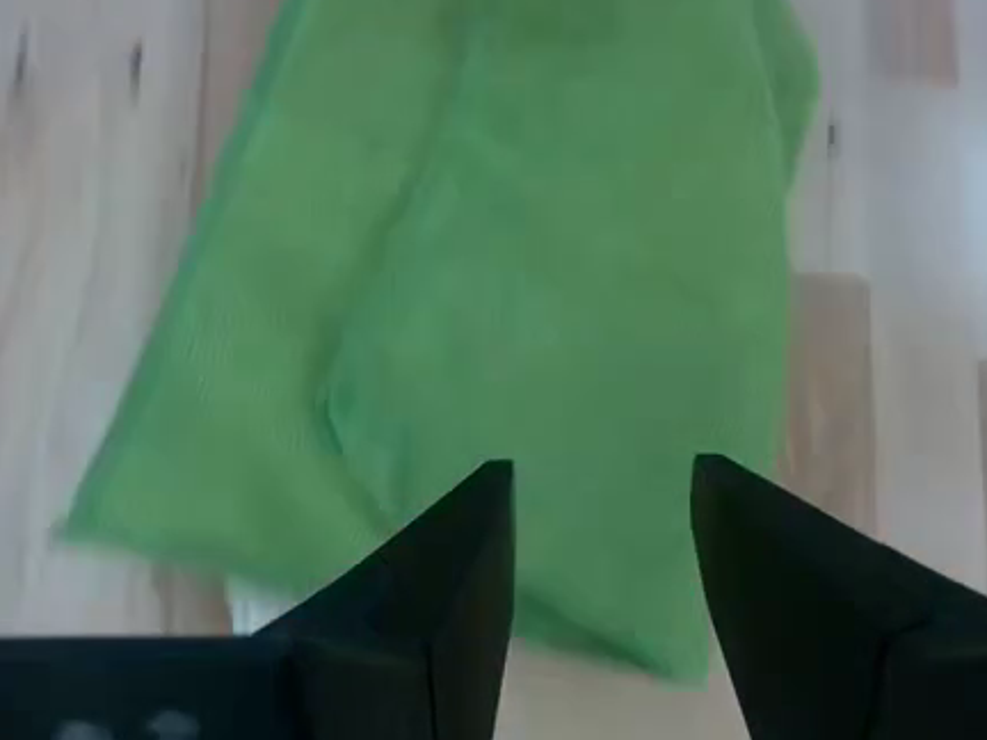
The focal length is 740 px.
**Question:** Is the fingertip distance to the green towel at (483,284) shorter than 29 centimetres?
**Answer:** yes

